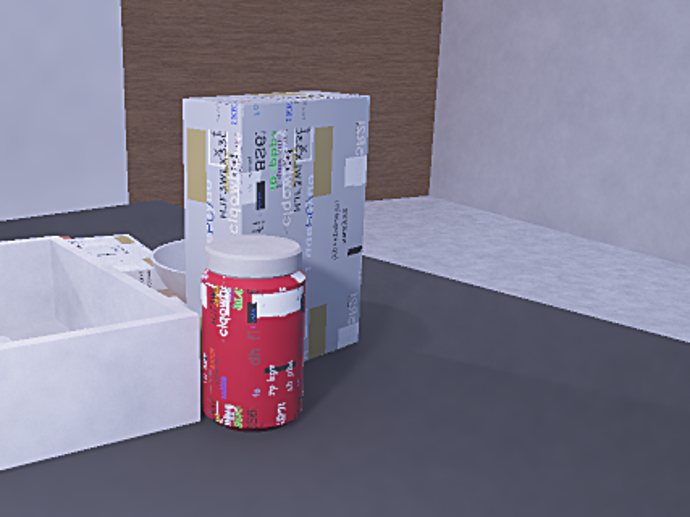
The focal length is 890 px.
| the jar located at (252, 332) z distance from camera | 555 mm |
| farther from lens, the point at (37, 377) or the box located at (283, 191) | the box located at (283, 191) |
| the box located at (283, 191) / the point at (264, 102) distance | 66 mm |
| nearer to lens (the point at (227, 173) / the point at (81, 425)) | the point at (81, 425) |
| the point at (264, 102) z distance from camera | 620 mm |
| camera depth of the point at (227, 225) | 630 mm |
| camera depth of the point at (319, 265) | 696 mm |
